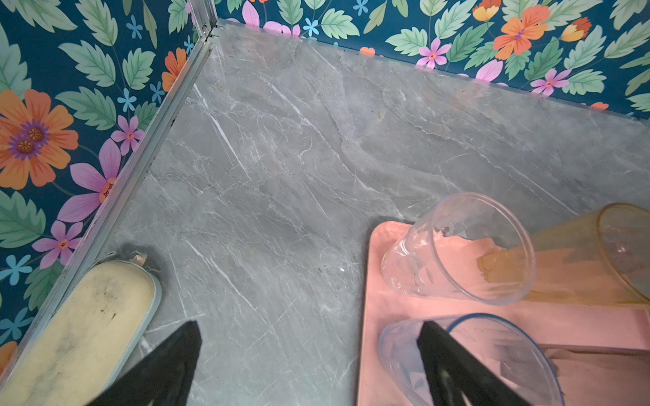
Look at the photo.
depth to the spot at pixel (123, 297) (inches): 8.9
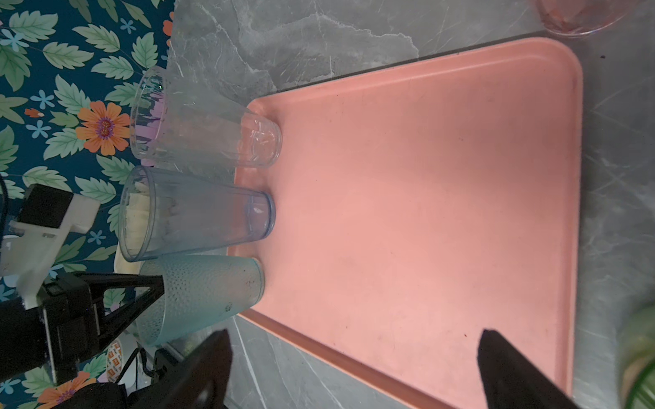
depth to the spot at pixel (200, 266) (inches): 12.2
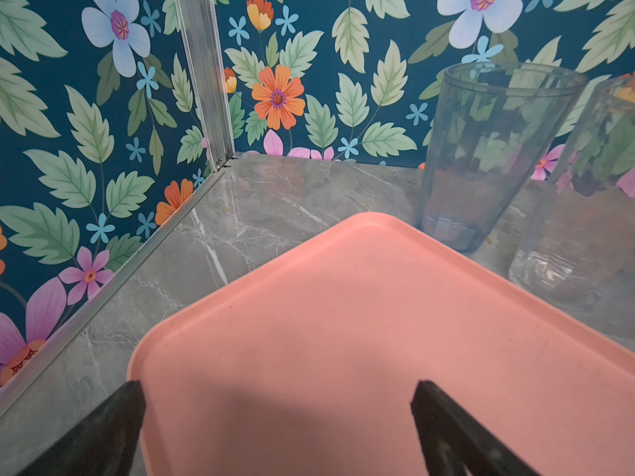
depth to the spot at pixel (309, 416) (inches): 6.8
